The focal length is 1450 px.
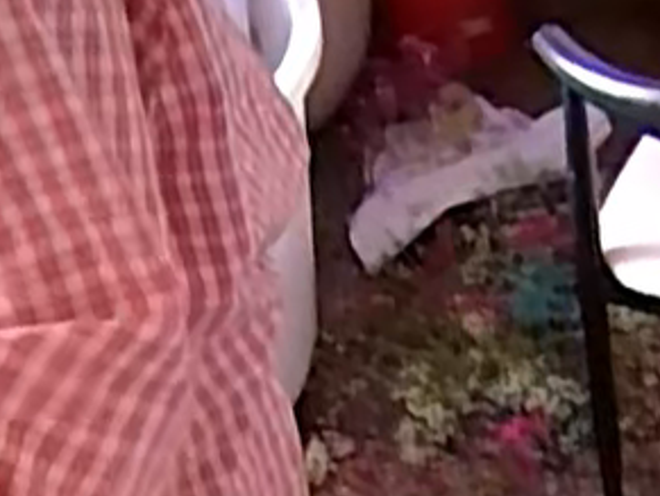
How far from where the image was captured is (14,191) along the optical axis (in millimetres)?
593

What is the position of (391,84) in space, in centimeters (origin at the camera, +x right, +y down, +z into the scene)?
(11.1, -29.5, 261.5)

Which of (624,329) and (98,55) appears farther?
(624,329)

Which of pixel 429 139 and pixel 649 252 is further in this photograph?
pixel 429 139

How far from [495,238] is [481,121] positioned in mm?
413

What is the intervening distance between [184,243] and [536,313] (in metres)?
1.374

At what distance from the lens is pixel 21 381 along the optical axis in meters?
0.584

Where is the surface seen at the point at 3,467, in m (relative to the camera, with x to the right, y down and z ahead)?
(-0.128, 0.086, 0.587)

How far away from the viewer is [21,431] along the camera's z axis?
58.5 centimetres

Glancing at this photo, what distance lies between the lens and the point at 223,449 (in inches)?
32.89

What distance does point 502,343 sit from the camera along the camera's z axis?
211.6cm

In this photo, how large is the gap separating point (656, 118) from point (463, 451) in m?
0.748

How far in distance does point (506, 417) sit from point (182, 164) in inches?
50.47

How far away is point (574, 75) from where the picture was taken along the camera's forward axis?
53.25 inches

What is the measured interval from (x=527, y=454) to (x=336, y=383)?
317 mm

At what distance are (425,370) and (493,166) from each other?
397 mm

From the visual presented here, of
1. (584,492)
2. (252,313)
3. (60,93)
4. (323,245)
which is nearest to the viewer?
(60,93)

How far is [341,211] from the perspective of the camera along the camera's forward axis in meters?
2.353

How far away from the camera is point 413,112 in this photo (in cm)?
259.1

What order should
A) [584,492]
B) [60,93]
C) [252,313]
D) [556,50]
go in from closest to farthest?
[60,93], [252,313], [556,50], [584,492]

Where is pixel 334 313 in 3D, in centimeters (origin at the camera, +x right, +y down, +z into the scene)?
(0.8, 10.3, 229.1)

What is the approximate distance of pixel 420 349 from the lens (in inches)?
81.49
